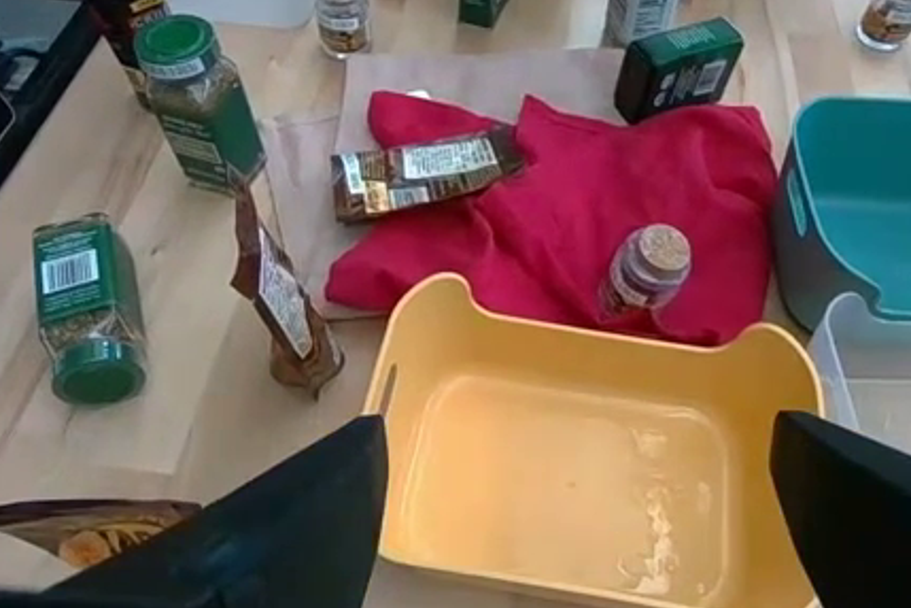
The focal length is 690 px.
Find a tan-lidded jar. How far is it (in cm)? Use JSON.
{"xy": [646, 273], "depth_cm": 38.5}
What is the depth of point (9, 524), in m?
0.260
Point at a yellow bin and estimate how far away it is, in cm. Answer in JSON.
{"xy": [570, 464], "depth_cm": 38.1}
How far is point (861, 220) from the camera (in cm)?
48.7
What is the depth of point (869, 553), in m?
0.082
